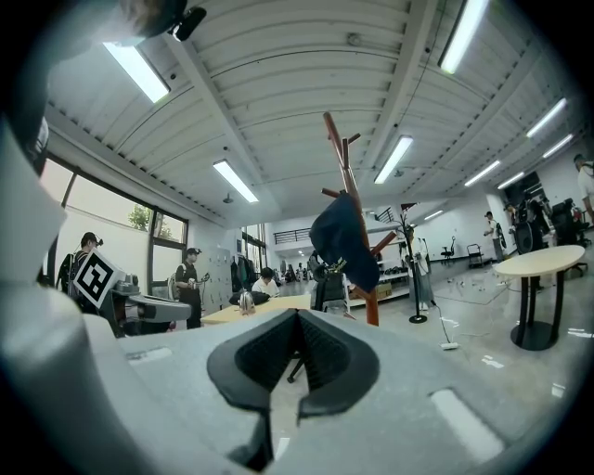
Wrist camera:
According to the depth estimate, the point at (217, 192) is 2.60 metres from the camera.
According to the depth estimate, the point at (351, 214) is 0.34 metres from the camera.
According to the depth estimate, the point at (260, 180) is 2.27 metres from the camera.
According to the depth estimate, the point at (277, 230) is 5.46 metres from the camera.
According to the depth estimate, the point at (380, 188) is 3.26 metres from the camera.
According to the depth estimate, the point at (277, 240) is 5.39 metres from the camera.
